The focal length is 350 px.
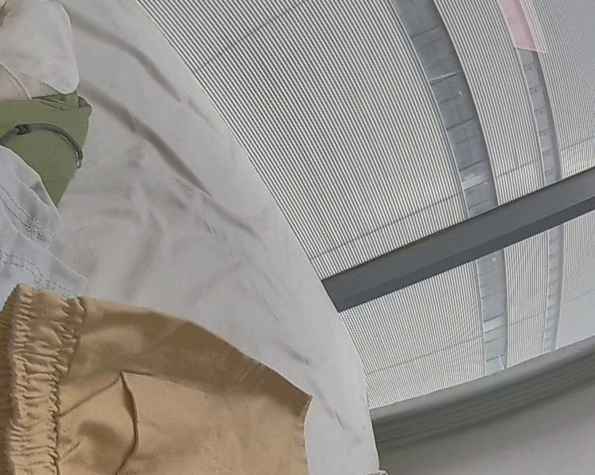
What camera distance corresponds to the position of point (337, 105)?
124.7 cm

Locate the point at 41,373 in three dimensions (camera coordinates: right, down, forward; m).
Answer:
(-0.101, 0.051, 0.106)

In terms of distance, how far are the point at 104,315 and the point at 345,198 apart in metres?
1.318

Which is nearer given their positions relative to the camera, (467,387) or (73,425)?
(73,425)

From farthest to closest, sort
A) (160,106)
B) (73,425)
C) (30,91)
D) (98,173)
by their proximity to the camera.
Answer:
(160,106) → (98,173) → (30,91) → (73,425)

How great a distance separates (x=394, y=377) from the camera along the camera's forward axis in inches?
70.91

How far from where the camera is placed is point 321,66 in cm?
118.4

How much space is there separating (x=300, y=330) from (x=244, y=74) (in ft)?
2.858

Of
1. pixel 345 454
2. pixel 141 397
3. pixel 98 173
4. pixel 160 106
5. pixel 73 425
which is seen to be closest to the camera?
pixel 73 425

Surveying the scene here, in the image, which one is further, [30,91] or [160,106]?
[160,106]

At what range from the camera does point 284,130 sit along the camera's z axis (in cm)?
126.9

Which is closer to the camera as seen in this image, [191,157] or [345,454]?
[191,157]

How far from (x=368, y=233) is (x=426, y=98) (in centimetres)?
54.7

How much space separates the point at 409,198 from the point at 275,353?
1078 millimetres

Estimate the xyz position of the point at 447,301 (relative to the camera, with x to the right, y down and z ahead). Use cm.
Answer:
(68.1, 25.0, 160.3)

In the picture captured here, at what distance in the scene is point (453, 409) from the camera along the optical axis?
69.55 inches

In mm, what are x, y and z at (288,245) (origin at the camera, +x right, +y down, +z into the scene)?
(-25, 23, 1049)

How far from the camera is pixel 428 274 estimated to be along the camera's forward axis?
146.9cm

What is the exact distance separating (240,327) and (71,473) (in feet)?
1.076

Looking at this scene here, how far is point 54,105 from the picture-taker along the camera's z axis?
0.768ft

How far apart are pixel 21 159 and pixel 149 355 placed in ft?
0.512

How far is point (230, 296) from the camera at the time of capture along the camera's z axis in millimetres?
450

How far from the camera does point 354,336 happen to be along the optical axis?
1605mm
